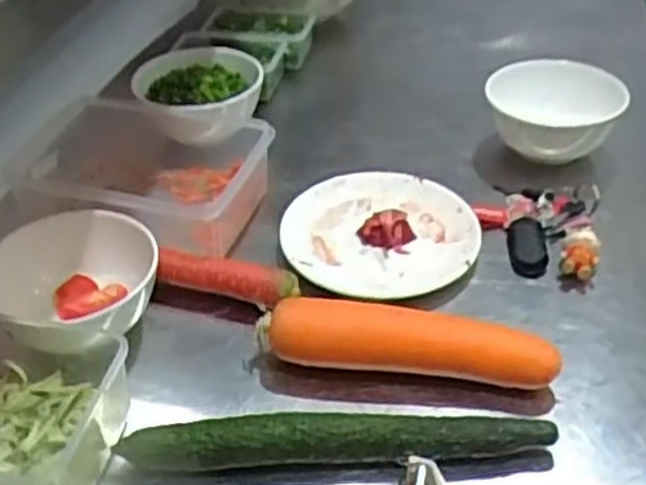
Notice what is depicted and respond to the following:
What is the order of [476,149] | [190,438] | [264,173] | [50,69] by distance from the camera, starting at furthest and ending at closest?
[50,69] → [476,149] → [264,173] → [190,438]

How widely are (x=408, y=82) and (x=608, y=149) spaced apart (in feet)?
1.05

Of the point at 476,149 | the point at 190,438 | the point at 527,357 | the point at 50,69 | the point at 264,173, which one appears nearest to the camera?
the point at 190,438

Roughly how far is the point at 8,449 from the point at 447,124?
57.8 centimetres

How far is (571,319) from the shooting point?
65.5 cm

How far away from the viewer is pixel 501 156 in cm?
86.5

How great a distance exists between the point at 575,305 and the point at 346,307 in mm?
201

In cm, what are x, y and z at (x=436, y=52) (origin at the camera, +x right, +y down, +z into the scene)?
(16.5, -27.7, 117.0)

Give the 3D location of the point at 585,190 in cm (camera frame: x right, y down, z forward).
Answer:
(24.4, -4.8, 75.5)

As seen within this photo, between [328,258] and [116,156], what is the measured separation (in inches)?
11.24

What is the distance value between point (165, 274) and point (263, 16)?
54.6 cm

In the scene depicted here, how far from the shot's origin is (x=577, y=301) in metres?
0.67

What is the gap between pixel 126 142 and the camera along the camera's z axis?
0.85m

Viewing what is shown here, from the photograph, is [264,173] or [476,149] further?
[476,149]

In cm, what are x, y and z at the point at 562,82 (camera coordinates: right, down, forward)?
(26.1, -17.5, 88.7)

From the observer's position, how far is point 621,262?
69.8 centimetres

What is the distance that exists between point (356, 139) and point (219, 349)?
0.32m

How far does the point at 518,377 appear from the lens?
1.924ft

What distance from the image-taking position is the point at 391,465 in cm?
54.2

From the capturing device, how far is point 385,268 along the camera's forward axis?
70.5 centimetres

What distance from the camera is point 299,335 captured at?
0.60 meters

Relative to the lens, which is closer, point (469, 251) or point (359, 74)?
point (469, 251)

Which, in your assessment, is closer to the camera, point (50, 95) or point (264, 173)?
point (264, 173)
